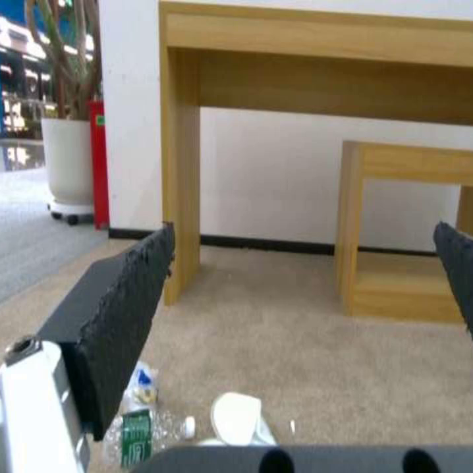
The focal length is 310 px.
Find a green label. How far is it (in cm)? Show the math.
Pixel: (136, 422)
Endpoints: (122, 438), (151, 438)
Apparent size = 151 − 122 = 29 px
Actual size ≈ 5.1 cm
Depth = focal length × actual size ÷ apparent size = 310 × 5.1 ÷ 29 = 54.5 cm
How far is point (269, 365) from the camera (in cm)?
86.8
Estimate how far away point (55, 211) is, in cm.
186.6
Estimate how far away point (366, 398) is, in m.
0.781
